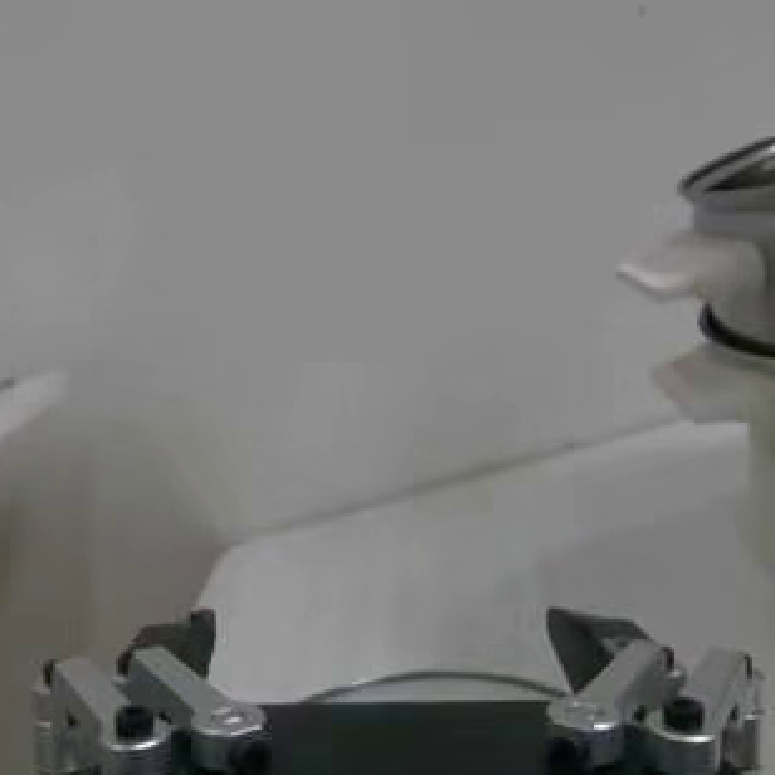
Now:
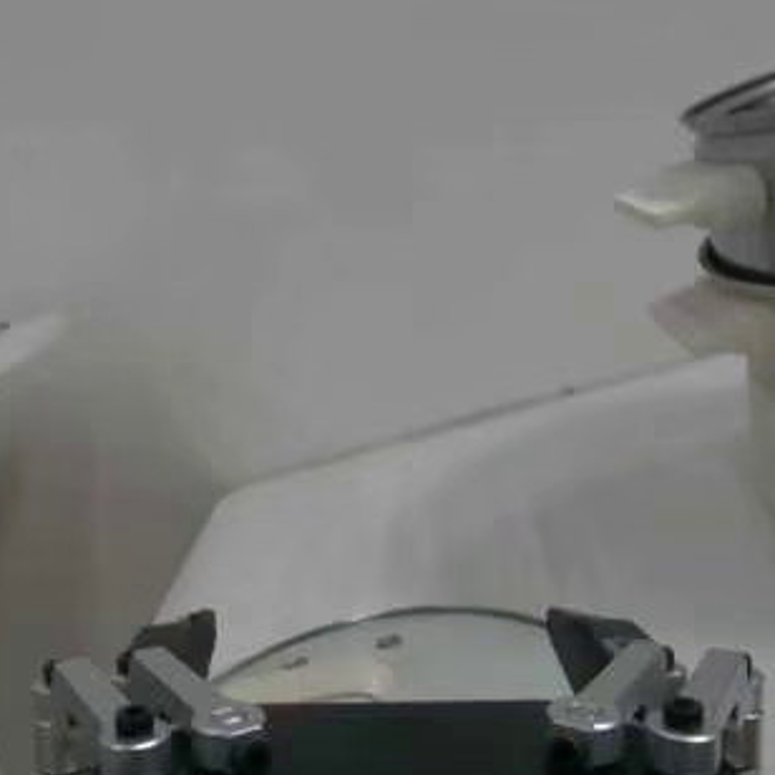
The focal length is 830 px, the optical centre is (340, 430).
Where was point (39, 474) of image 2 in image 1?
[40, 528]
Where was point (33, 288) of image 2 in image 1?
[37, 343]
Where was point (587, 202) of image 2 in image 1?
[585, 259]
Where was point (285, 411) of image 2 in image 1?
[287, 465]
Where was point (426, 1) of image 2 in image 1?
[425, 66]
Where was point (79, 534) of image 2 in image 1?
[79, 588]
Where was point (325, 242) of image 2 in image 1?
[327, 299]
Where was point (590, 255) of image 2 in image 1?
[589, 311]
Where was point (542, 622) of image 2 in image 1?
[548, 690]
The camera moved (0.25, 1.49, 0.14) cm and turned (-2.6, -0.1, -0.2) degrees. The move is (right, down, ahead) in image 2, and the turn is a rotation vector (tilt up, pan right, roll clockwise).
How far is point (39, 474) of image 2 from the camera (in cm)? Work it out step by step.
In image 1: (40, 528)
Lens distortion: small
Without the rotation = (40, 528) rotated by (2.6, 0.1, 0.2) degrees = (43, 489)
Shift in y = 489 − 474 = 15 px
Pixels from centre = 489 − 430 = 59 px
Depth = (focal length × move down − pixels from centre × move ahead) / shift = (830 × 1.49 − 59 × 0.14) / 15 = (1236.7 − 8.26) / 15 = 1228.44 / 15 = 81.9 cm
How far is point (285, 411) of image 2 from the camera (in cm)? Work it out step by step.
In image 1: (287, 465)
Lens distortion: small
Without the rotation = (287, 465) rotated by (2.6, 0.1, 0.2) degrees = (288, 427)
Shift in y = 427 − 411 = 16 px
Pixels from centre = 427 − 430 = -3 px
Depth = (focal length × move down − pixels from centre × move ahead) / shift = (830 × 1.49 − (-3) × 0.14) / 16 = (1236.7 − (-0.42)) / 16 = 1237.12 / 16 = 77.3 cm
